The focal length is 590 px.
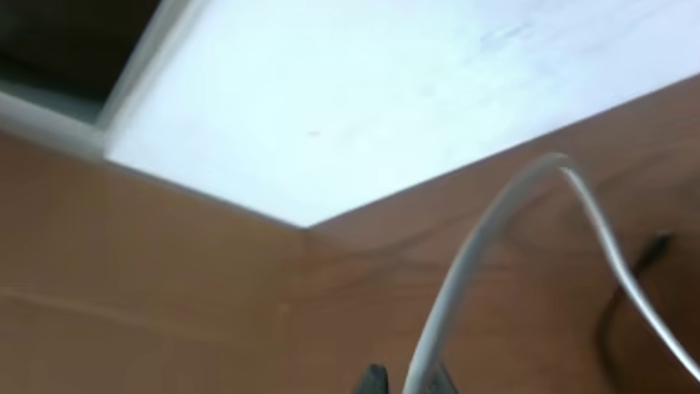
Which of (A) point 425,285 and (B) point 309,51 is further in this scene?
(A) point 425,285

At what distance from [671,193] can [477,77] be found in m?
0.201

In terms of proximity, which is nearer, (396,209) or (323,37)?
(323,37)

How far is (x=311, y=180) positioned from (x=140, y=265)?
296 mm

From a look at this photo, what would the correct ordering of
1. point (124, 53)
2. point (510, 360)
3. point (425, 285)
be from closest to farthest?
point (510, 360) → point (425, 285) → point (124, 53)

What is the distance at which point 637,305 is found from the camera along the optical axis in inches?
17.83

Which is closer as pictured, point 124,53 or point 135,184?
point 124,53

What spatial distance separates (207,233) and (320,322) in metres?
0.242

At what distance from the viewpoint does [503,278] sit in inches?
23.58

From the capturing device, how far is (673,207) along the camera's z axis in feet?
1.495

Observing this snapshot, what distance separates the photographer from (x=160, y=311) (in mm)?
915

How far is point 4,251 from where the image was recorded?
0.840m

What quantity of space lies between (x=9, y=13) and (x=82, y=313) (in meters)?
0.413

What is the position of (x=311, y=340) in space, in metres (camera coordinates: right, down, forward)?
(-0.059, 0.222, 0.917)

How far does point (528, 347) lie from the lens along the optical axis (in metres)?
0.538

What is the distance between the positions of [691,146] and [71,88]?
2.764ft

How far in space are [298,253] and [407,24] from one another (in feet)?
2.022

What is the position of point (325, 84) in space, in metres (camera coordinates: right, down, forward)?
(-0.025, -0.119, 0.626)

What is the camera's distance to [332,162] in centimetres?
80.2

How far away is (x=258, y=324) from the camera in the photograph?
98.3 centimetres

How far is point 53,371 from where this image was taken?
0.826 meters

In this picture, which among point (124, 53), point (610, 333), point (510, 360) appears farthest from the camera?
point (124, 53)

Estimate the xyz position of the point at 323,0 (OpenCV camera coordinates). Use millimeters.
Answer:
(-22, -167, 505)
